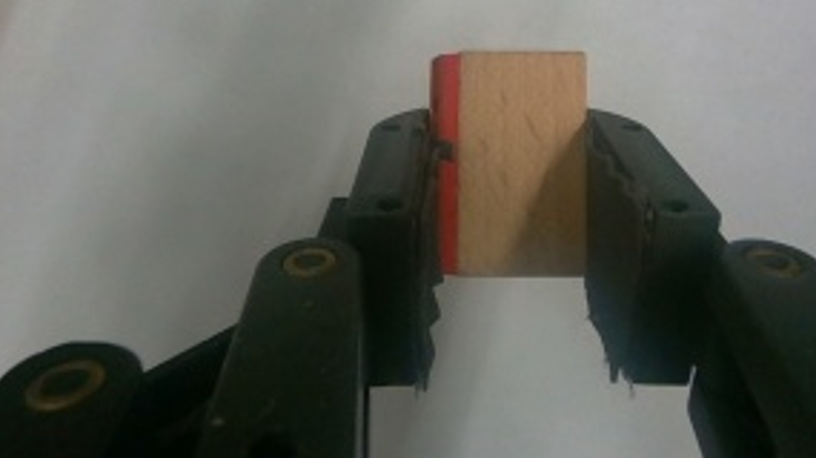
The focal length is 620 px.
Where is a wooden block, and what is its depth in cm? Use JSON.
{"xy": [519, 104], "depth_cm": 8.5}
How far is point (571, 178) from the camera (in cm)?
8.7
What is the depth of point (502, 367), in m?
0.16
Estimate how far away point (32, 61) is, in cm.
16.9
